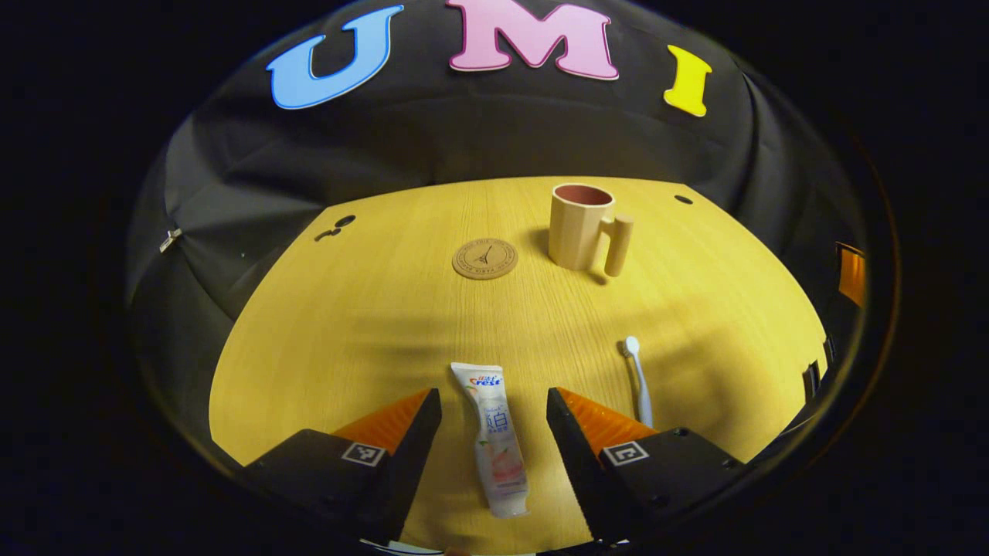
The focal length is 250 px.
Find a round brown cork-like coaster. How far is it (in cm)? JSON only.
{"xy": [485, 259], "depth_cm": 34.5}
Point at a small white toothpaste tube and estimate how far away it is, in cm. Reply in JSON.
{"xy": [479, 377], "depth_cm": 19.4}
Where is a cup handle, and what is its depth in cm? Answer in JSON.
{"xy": [616, 226], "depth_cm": 22.1}
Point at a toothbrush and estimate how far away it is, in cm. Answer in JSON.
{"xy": [630, 346], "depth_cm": 20.6}
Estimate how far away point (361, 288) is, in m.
0.323
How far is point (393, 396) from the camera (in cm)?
20.0
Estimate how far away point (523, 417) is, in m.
0.180
